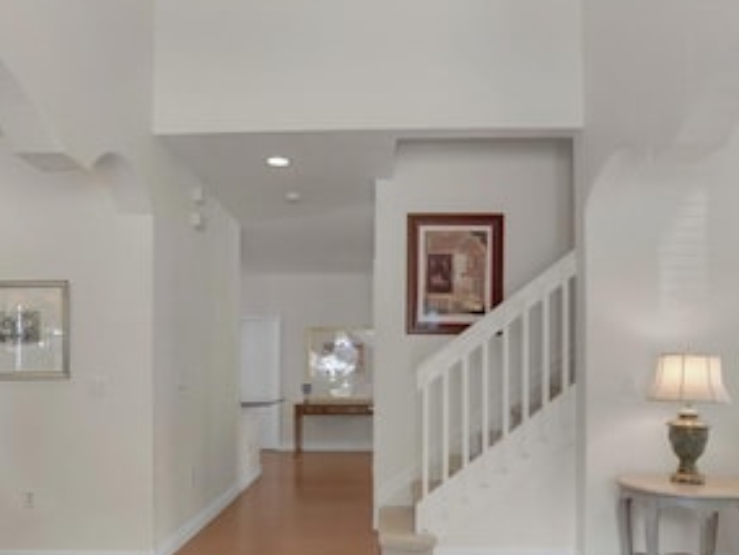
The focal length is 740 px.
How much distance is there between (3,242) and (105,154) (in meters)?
1.14

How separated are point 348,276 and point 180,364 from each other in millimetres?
5630

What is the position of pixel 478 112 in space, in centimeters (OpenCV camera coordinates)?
(64, -95, 453)

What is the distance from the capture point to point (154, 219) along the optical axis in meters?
4.53

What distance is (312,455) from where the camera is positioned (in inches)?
389

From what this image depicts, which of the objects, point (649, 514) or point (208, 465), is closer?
point (649, 514)

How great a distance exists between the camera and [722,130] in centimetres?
347

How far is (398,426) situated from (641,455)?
5.15 feet

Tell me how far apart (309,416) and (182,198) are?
5.61 m

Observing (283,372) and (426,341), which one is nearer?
(426,341)

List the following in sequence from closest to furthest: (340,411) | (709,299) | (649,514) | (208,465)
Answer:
(649,514)
(709,299)
(208,465)
(340,411)

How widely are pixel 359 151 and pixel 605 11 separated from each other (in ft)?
5.39

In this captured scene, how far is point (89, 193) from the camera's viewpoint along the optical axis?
14.8ft

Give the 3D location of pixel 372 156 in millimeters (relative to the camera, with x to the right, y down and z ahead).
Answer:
(9, -779, 5016)

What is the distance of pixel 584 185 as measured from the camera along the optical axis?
4.49 m

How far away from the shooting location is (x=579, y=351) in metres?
4.42

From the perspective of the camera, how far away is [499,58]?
456 centimetres

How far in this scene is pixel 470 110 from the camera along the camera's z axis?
14.8 ft

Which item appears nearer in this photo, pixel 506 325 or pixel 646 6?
pixel 646 6

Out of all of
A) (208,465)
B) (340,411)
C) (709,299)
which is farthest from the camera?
(340,411)

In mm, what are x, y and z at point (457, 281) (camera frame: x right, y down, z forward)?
(595, 47, 5072)

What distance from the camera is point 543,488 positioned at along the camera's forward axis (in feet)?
14.5

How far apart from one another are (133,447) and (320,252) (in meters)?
5.15
